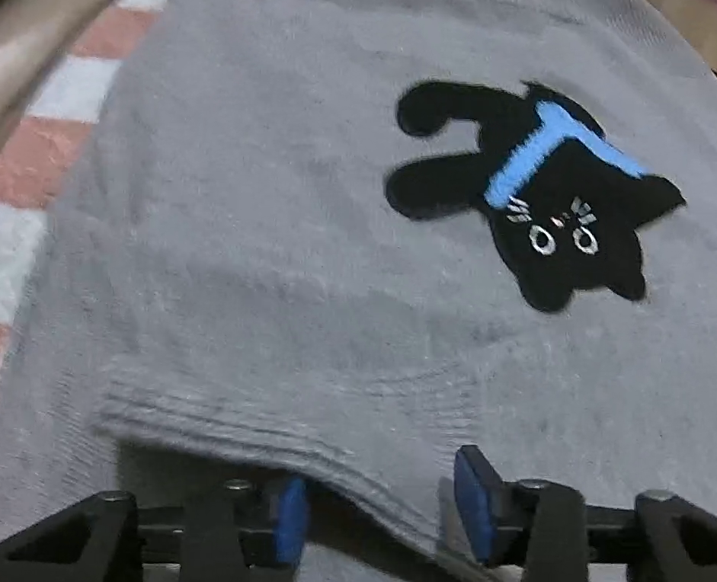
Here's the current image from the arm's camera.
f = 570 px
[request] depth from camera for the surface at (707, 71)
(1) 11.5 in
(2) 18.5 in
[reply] (2) 18.5 in
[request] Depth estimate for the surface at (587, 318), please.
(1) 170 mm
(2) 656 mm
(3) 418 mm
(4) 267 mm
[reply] (4) 267 mm
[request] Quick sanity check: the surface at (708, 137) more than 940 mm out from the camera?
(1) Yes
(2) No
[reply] (2) No
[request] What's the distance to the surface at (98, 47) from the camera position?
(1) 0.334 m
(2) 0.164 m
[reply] (1) 0.334 m
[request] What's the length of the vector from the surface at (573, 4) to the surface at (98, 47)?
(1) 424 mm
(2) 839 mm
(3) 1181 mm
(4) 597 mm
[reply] (1) 424 mm
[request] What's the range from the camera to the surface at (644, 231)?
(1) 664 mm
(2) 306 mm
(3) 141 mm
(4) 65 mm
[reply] (2) 306 mm
